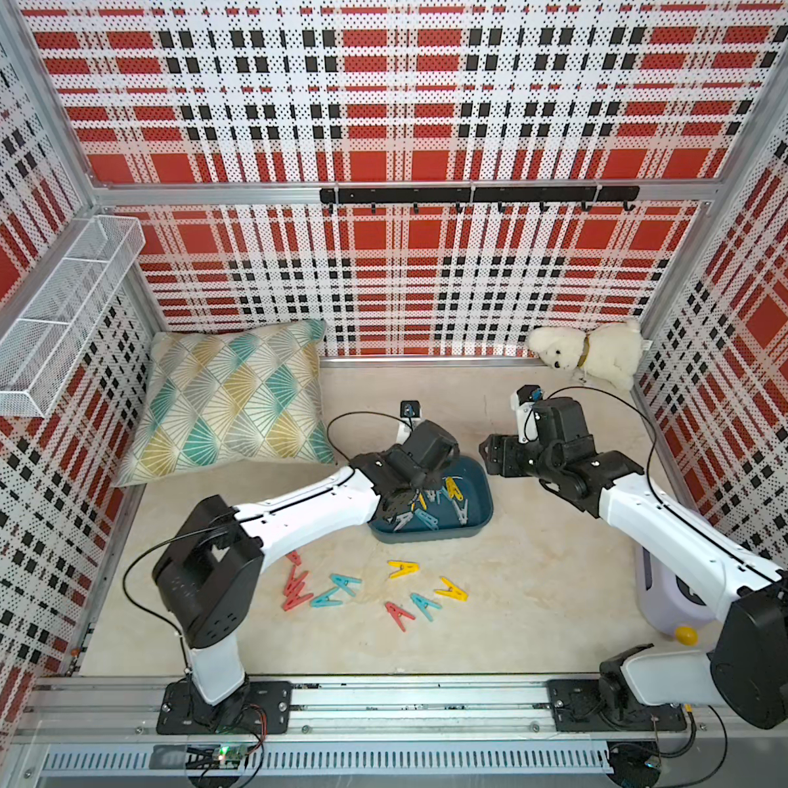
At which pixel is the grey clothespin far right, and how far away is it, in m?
(463, 513), 0.954 m
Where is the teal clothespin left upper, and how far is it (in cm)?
(345, 582), 88.0 cm
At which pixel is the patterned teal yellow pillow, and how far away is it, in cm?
(245, 396), 94.7 cm
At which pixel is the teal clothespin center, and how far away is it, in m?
(425, 603), 0.851 m
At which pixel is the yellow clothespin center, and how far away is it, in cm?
(404, 568), 88.8 cm
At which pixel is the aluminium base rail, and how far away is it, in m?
(64, 728), 0.741 m
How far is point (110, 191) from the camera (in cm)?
90.2
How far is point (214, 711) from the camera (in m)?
0.63
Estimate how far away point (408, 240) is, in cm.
103.1
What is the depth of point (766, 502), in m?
0.84
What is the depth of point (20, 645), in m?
0.75
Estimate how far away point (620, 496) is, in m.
0.56
